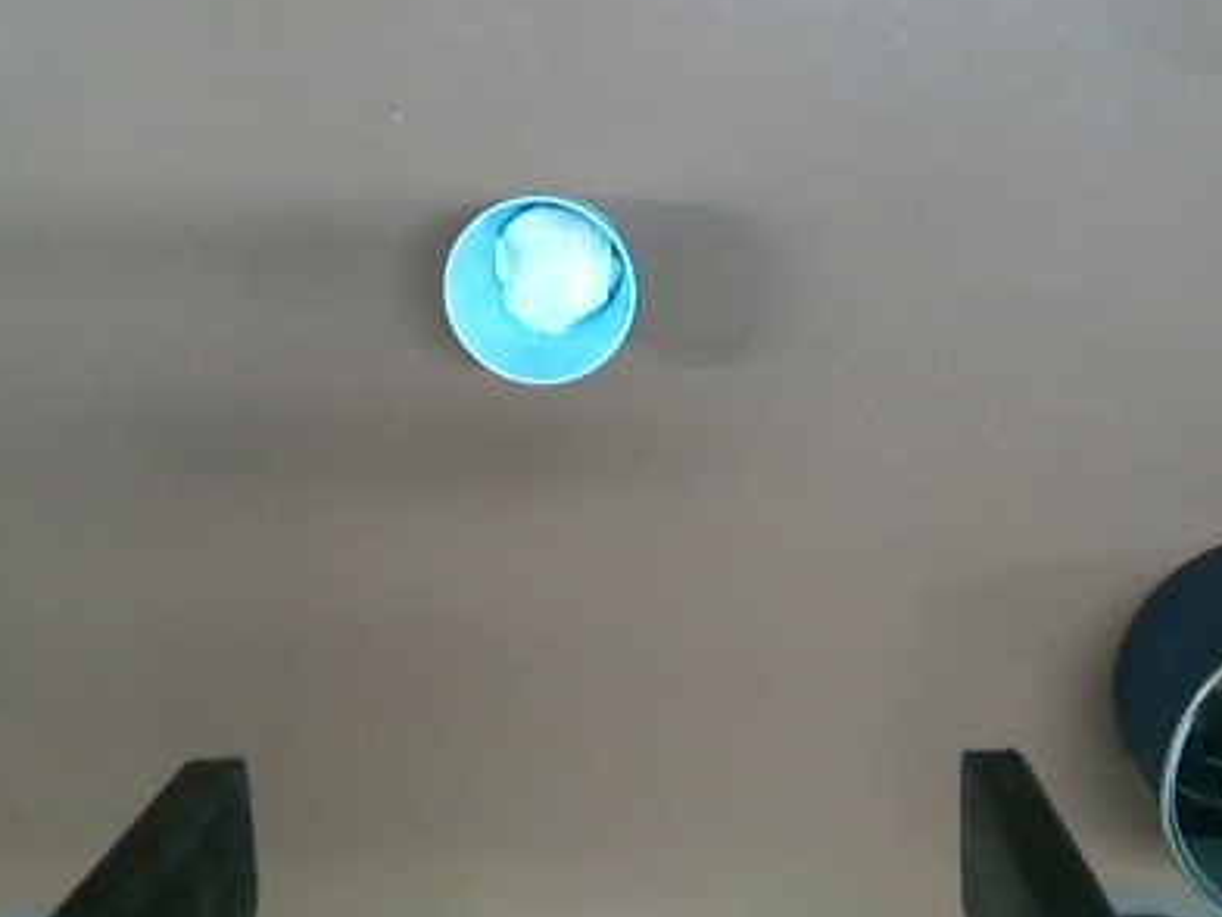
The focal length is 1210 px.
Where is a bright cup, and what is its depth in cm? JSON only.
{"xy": [528, 357], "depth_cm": 54.2}
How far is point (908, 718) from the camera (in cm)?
61.8
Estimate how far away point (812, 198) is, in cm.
55.4
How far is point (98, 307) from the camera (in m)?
0.57
